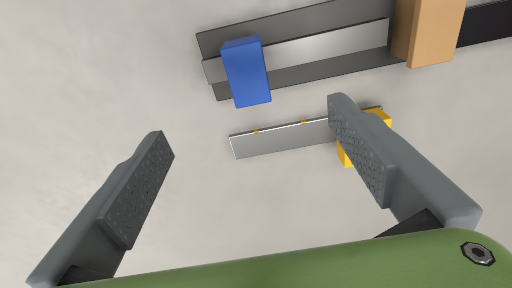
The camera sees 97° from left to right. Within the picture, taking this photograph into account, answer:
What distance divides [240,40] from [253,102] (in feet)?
0.240

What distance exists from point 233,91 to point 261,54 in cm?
5.2

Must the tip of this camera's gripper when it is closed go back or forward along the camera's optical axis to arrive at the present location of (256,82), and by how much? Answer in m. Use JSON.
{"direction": "forward", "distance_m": 0.113}

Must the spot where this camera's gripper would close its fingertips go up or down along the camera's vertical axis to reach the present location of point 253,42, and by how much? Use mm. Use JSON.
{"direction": "up", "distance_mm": 96}

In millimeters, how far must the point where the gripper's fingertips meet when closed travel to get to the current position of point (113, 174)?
76

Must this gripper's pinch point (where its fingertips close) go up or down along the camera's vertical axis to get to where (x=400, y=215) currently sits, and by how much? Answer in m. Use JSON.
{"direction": "down", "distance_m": 0.036}

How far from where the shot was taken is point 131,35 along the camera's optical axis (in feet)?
1.020

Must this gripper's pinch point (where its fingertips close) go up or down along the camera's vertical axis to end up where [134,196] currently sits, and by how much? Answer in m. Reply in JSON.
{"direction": "down", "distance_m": 0.035}

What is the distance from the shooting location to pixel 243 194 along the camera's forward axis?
477 mm

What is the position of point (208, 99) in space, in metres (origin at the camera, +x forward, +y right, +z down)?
(0.363, -0.076, -0.071)

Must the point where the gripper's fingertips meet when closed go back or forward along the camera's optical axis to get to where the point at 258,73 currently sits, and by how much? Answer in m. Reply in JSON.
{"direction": "forward", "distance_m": 0.108}

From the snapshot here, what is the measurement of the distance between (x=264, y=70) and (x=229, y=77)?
4.0 centimetres

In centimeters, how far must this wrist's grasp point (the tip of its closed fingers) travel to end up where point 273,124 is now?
24.8

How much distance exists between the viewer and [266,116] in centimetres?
38.1

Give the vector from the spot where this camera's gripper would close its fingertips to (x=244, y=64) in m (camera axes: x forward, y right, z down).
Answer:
(0.102, -0.006, -0.077)

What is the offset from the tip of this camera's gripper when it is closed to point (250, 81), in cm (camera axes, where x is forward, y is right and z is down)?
(11.3, 0.0, -6.1)

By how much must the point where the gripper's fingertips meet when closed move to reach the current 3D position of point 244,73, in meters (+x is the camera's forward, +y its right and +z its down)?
(0.108, -0.006, -0.069)

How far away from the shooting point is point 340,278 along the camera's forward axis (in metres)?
0.039

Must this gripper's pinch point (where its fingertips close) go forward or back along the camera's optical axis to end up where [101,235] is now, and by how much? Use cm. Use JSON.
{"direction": "back", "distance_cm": 5.8}

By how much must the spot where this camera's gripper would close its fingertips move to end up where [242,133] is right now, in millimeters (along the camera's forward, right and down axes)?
(244, -17, -8)
